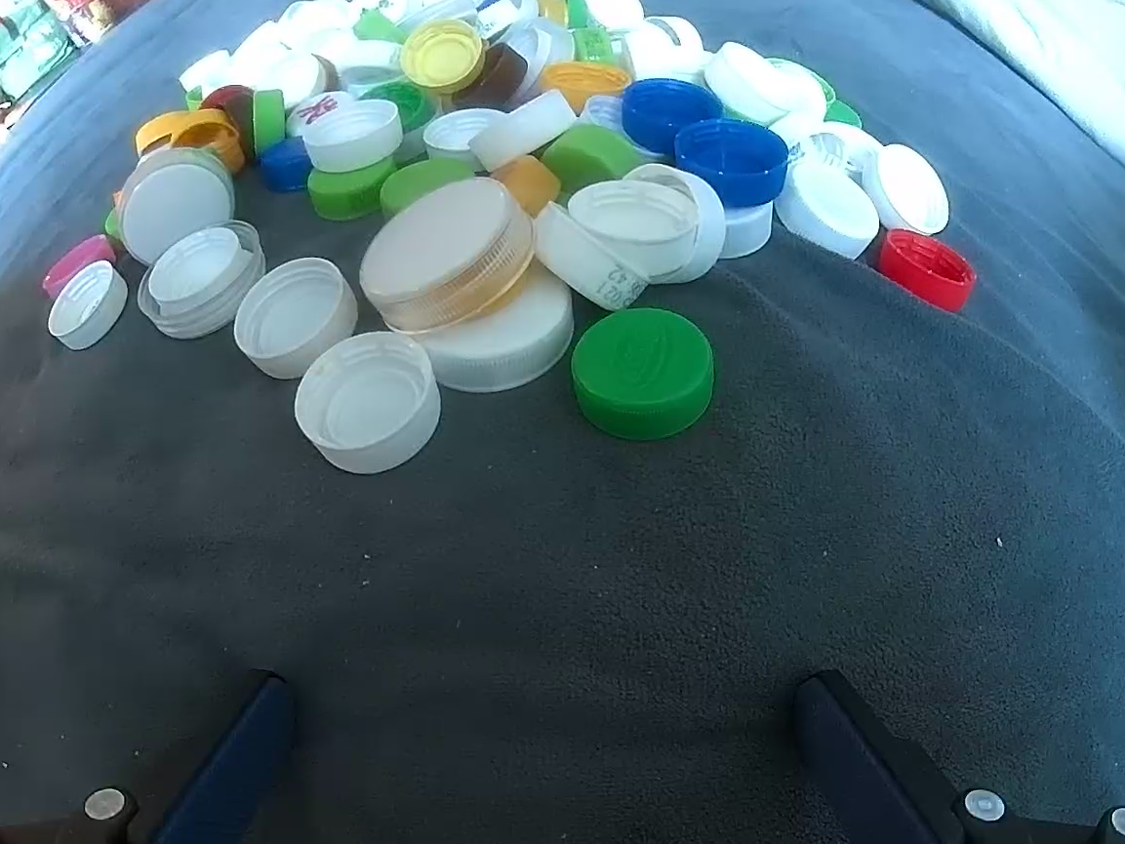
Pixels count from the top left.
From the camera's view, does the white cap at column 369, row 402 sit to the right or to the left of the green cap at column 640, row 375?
Left
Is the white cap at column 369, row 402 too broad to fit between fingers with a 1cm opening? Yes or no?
Yes
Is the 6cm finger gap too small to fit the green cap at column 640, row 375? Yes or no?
No
